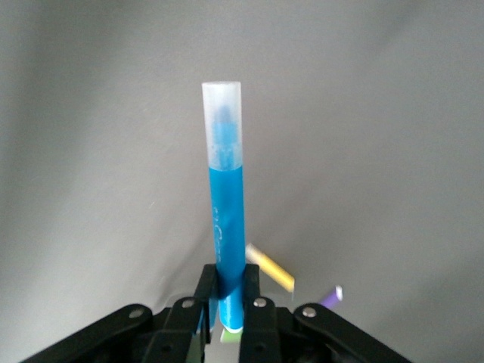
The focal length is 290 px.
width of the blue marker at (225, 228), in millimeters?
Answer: approximately 15mm
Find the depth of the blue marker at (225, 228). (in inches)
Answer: approximately 5.4in
